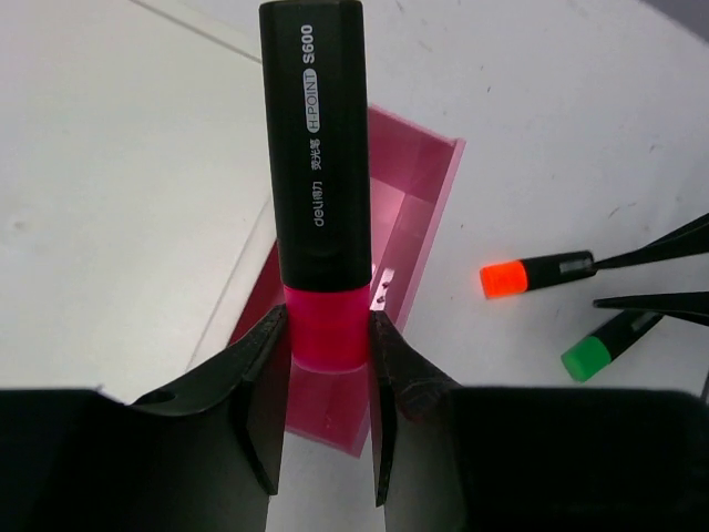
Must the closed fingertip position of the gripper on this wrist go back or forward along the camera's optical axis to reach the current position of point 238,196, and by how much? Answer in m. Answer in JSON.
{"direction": "forward", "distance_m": 0.030}

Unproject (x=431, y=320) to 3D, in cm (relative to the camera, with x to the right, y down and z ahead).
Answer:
(6.9, 4.1, 35.3)

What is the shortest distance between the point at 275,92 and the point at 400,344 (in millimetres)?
70

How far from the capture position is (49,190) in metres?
0.167

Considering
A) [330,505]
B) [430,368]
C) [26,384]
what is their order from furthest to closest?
[330,505], [26,384], [430,368]

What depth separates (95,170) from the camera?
17.1 centimetres

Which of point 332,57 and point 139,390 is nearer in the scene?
point 332,57

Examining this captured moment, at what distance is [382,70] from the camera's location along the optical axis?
38.2cm

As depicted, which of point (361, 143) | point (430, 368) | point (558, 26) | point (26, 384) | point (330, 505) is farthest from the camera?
point (558, 26)

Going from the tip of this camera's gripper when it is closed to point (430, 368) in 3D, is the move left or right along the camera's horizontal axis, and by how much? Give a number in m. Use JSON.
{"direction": "right", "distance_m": 0.023}

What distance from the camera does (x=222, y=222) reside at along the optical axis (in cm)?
17.7

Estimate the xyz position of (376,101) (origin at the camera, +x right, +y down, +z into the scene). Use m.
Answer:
(0.026, -0.146, 0.376)

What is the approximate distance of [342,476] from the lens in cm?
32.1

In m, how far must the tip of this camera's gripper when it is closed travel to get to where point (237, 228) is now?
0.059

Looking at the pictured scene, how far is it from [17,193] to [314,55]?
13.4 centimetres

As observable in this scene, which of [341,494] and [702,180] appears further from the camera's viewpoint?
[702,180]

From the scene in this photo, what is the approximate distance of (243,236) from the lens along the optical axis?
17.8 centimetres

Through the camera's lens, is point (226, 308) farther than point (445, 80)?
No

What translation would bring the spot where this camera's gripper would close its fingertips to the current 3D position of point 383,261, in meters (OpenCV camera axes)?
(0.028, -0.022, 0.109)

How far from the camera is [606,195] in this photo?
403 mm

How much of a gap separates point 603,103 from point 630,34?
90 mm

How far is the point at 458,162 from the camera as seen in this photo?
205 mm

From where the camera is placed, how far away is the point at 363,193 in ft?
0.392

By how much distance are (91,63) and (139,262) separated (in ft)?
0.282

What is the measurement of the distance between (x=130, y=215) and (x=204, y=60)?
7.4 centimetres

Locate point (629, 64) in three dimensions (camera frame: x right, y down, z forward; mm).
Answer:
(286, -207, 433)

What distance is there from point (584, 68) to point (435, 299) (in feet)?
0.925
